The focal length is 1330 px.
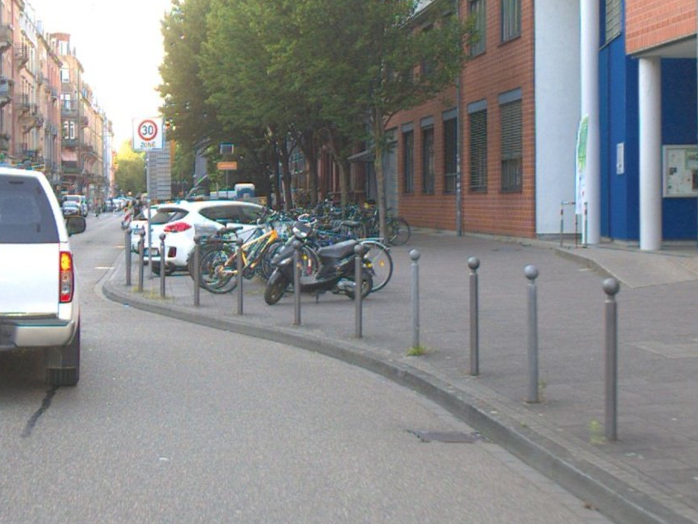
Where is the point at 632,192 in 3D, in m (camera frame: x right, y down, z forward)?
(5.75, -1.38, 28.16)

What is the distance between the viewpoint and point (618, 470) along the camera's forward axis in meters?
7.44

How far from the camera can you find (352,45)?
112 ft

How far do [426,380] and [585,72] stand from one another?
65.1 ft

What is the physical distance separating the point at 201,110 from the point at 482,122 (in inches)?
908

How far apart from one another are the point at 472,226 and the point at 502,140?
3956mm

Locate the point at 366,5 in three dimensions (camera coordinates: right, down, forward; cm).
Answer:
(42, -590, 3225)

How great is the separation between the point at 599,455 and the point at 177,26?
173 ft

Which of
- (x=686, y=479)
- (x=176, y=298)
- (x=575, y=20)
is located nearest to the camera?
(x=686, y=479)

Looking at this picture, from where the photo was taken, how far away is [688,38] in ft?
79.7

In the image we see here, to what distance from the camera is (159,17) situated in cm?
6044

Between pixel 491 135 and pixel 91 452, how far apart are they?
30402 millimetres

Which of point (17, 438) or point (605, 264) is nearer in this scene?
point (17, 438)

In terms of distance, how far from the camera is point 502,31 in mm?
36775

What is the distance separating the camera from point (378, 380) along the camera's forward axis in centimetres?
1201

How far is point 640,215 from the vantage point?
28.2m

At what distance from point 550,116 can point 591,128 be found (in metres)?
3.58

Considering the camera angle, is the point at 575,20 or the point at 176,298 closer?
the point at 176,298

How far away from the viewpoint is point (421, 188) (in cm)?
4766

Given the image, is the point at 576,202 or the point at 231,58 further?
the point at 231,58

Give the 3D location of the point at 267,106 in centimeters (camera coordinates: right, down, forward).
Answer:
(-253, -463, 4140)

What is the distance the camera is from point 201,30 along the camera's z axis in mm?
57034

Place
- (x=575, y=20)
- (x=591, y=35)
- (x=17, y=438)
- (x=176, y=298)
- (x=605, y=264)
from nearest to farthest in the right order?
(x=17, y=438), (x=176, y=298), (x=605, y=264), (x=591, y=35), (x=575, y=20)
